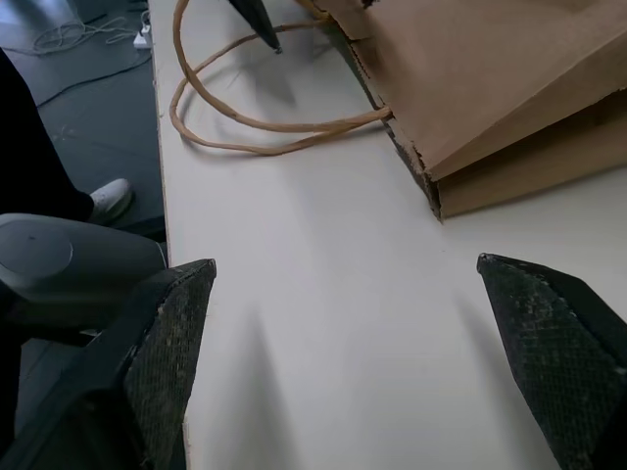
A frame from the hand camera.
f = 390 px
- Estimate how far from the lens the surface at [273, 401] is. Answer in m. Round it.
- Approx. 0.13 m.
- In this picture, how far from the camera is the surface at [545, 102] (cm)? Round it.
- Approx. 12 cm.
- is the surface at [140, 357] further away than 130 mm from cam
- Nope.
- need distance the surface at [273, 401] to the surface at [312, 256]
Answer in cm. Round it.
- Approx. 6 cm.
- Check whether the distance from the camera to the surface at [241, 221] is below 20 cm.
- Yep.
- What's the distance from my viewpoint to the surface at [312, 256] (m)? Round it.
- Approx. 0.16 m.
